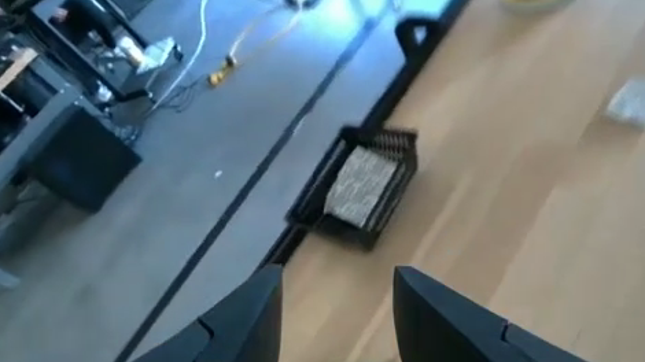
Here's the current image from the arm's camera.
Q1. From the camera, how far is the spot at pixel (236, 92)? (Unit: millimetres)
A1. 2748 millimetres

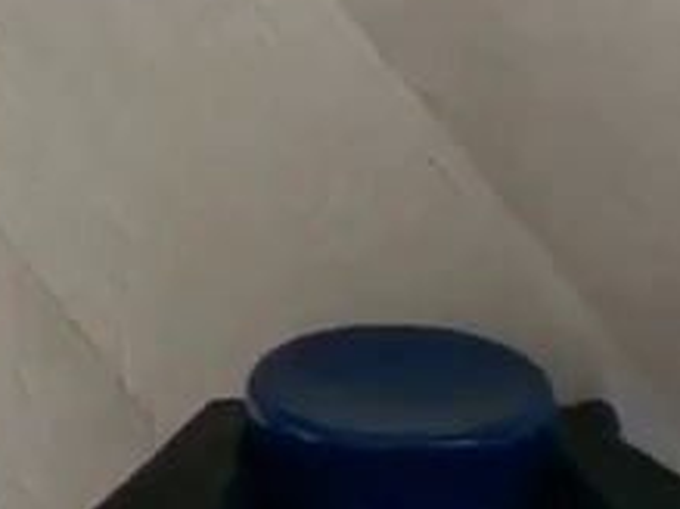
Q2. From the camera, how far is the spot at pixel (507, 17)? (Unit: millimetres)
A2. 105 millimetres

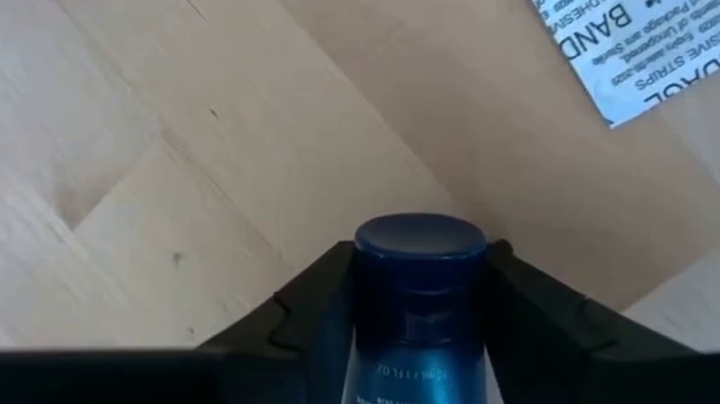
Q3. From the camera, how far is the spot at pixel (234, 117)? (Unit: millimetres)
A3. 118 millimetres

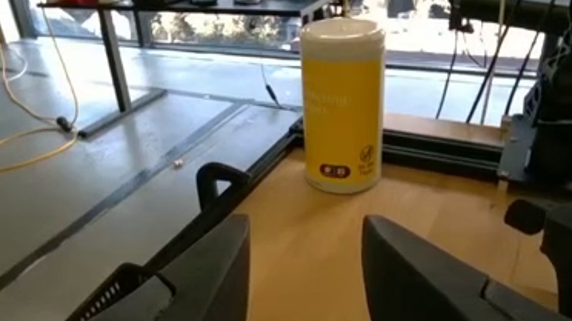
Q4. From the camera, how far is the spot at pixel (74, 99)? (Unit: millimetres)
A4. 3356 millimetres

